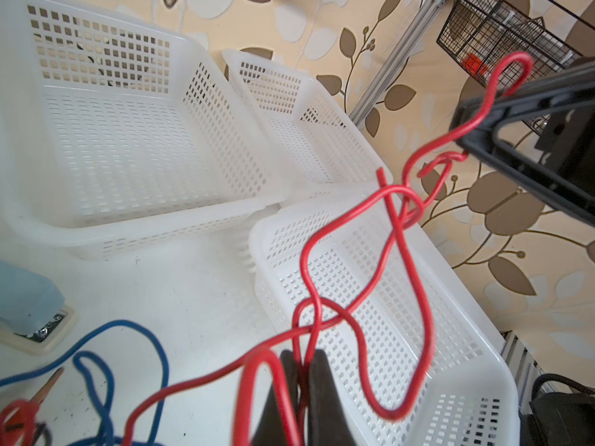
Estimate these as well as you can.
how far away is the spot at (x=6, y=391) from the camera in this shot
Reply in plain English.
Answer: 19.8cm.
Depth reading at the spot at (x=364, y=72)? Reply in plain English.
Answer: 72.8cm from the camera.
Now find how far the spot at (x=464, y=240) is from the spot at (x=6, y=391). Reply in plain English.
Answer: Around 83.8cm.
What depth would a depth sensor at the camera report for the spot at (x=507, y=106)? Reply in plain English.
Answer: About 9.9cm.
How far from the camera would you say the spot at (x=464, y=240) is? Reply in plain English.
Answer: Close to 67.5cm.
